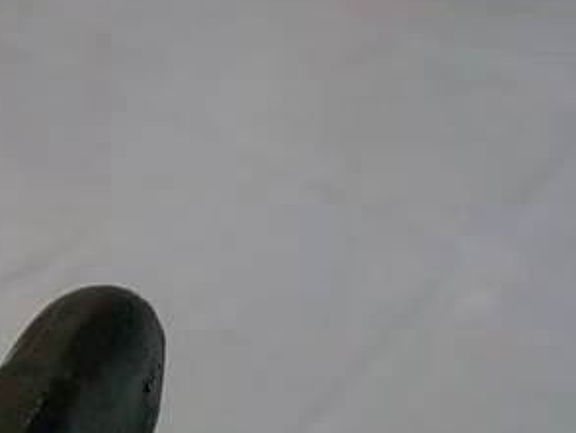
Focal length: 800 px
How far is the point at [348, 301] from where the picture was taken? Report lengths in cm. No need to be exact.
Around 21 centimeters
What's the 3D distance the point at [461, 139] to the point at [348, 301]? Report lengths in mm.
Around 96 millimeters
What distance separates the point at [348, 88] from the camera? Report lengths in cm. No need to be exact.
Around 33 centimeters
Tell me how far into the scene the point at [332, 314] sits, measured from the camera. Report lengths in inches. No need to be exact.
Around 8 inches
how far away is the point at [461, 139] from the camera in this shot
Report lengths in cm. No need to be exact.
Around 28 centimeters
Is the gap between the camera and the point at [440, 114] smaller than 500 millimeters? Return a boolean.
True
